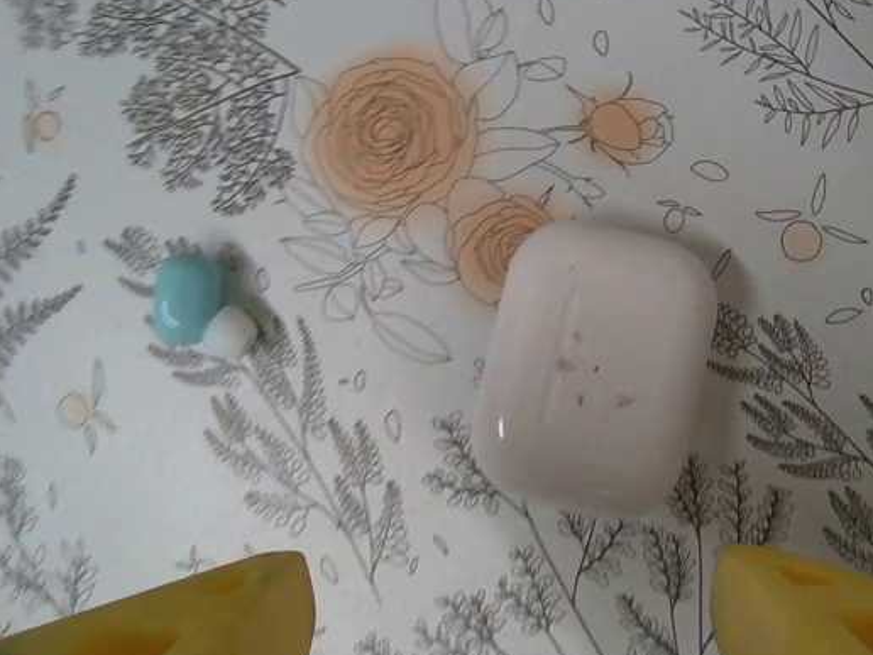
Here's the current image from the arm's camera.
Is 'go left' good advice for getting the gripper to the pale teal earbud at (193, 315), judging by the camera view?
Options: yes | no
yes
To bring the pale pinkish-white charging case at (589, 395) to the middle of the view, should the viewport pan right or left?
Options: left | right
right
